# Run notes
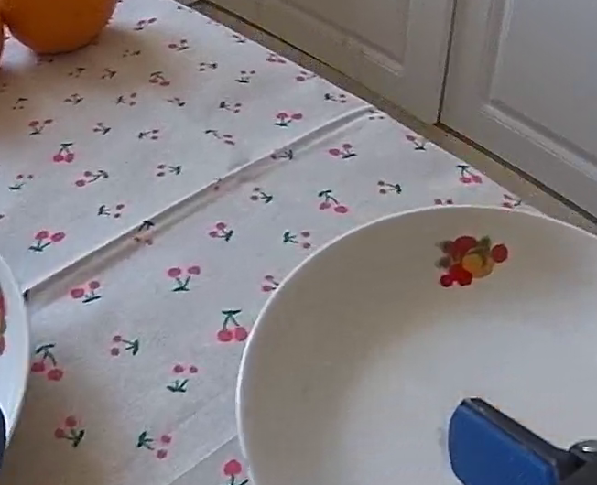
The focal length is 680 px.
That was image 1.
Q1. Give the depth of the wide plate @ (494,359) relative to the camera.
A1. 26.0 cm

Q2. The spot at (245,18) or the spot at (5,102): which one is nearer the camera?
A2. the spot at (5,102)

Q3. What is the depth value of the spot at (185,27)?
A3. 45.4 cm

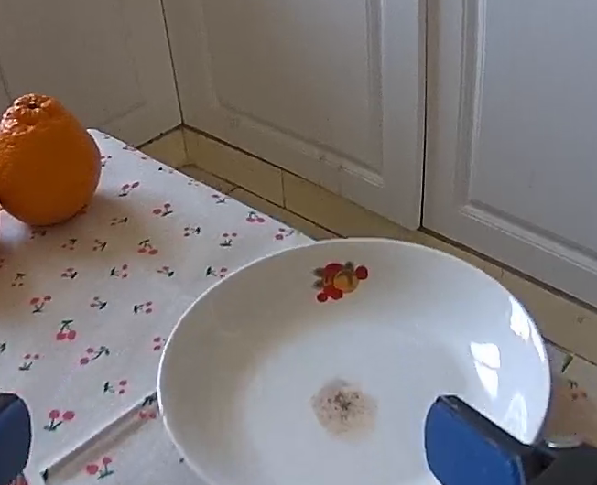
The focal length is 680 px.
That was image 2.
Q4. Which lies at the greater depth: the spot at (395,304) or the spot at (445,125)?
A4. the spot at (445,125)

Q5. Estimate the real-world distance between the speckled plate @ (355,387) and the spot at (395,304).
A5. 6.0 cm

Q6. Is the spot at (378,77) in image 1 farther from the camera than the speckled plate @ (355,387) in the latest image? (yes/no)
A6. yes

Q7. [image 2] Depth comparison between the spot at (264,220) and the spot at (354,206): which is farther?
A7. the spot at (354,206)

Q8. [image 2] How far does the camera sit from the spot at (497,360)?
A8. 32.5 cm

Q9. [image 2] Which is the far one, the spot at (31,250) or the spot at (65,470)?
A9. the spot at (31,250)

